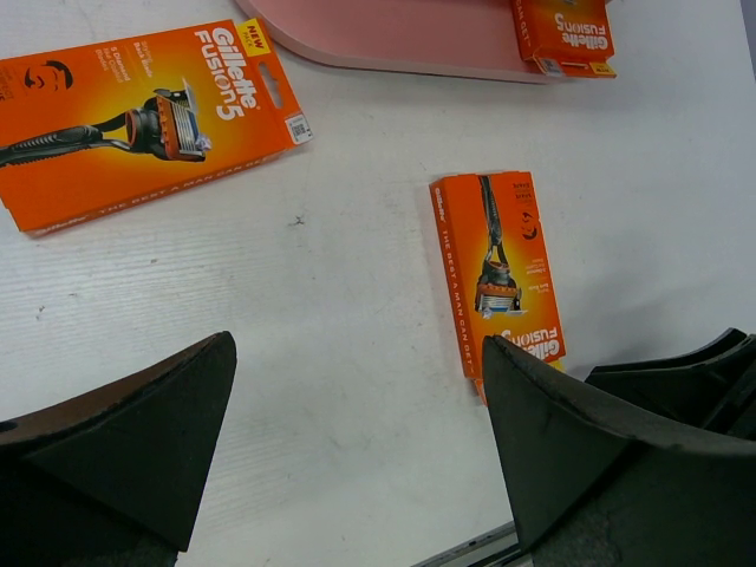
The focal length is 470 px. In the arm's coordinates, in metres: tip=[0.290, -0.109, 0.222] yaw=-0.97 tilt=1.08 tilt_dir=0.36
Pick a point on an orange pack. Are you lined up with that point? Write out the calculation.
Orange pack: pixel (116, 124)
Going straight down, the gripper lands at: (251, 348)
Error right in the picture ≈ -0.097 m
Error up in the picture ≈ 0.141 m
Picture right, in the arm's axes = (cos(yaw), sin(yaw)) = (cos(-0.97), sin(-0.97)) = (0.565, -0.825)
Picture up, in the arm's axes = (-sin(yaw), cos(yaw)) = (0.825, 0.565)
Move = error right × picture right + error up × picture up = -0.097 × (0.565, -0.825) + 0.141 × (0.825, 0.565) = (0.062, 0.160) m
New position = tip + move = (0.290, -0.109) + (0.062, 0.160) = (0.352, 0.051) m
Distance to move = √(0.062² + 0.160²) = 0.172 m
Lined up (within 0.02 m)? 0.172 ≥ 0.02, so no
